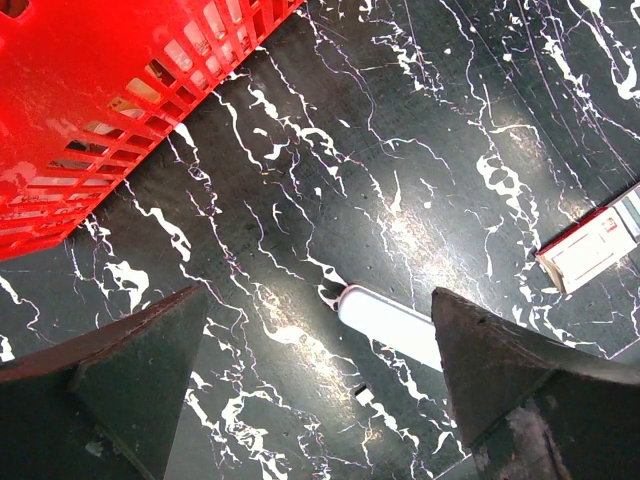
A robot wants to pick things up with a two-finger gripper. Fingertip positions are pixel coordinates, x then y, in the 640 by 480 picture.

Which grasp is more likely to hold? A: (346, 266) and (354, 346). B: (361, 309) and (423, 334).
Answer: A

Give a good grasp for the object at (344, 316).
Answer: [[372, 347], [399, 289]]

